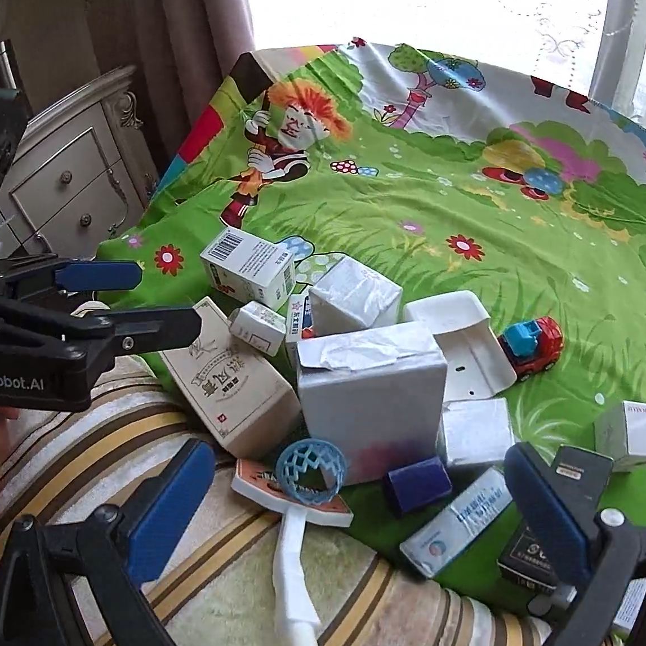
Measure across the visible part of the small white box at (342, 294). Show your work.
True size ~ 4.8 cm
Opposite edges: (310, 299), (400, 286)
Size in the image = sqrt((400 - 310)**2 + (299 - 286)**2) = 91 px
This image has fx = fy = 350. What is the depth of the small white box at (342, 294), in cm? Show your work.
Depth = focal length * true size / size in the image = 350 * 4.8 / 91 = 18.5 cm
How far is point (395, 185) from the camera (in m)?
0.383
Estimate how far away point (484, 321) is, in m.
0.244
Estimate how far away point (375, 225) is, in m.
0.340
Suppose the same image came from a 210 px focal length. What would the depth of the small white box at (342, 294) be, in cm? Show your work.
Depth = focal length * true size / size in the image = 210 * 4.8 / 91 = 11.1 cm
